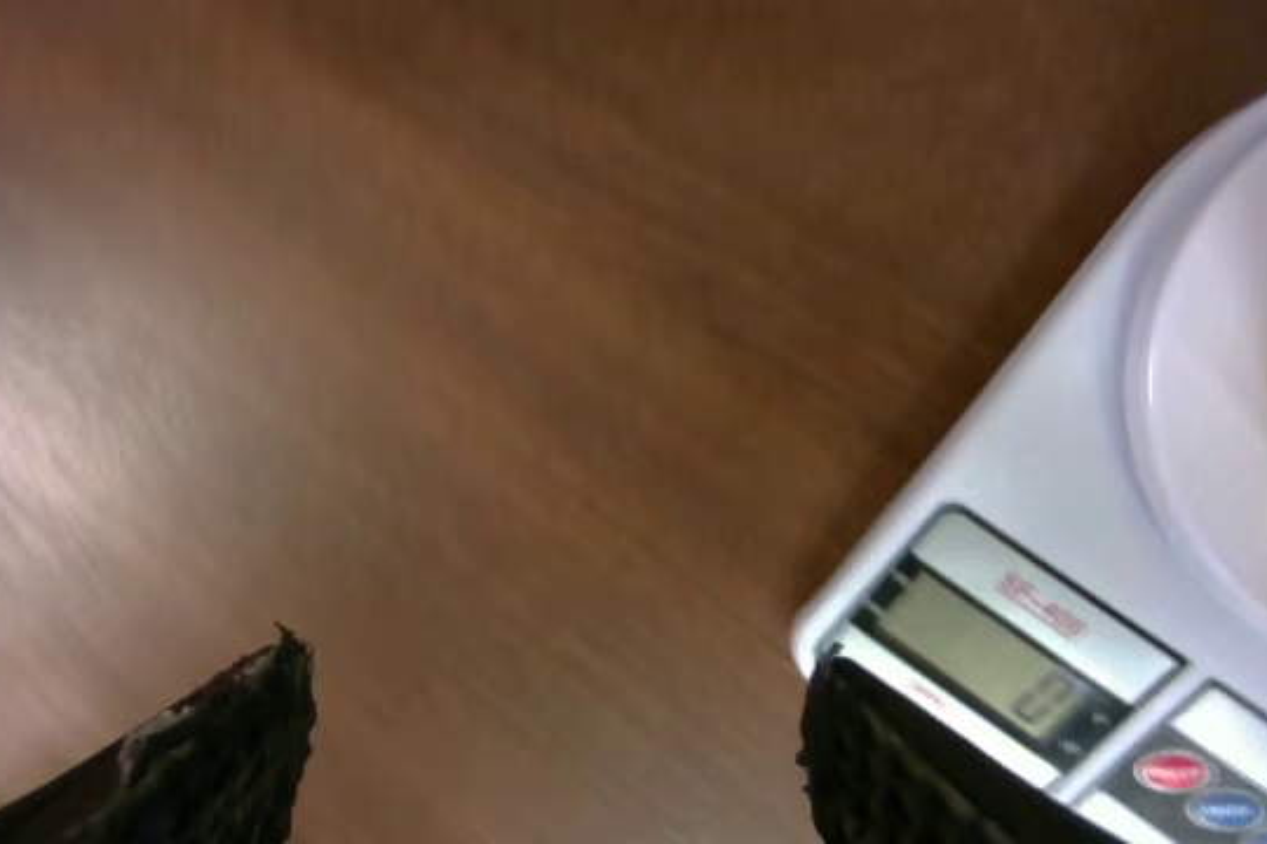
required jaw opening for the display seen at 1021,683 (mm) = 19
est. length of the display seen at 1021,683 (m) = 0.05
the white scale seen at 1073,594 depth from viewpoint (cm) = 19
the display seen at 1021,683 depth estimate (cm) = 19
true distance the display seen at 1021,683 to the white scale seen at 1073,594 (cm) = 3
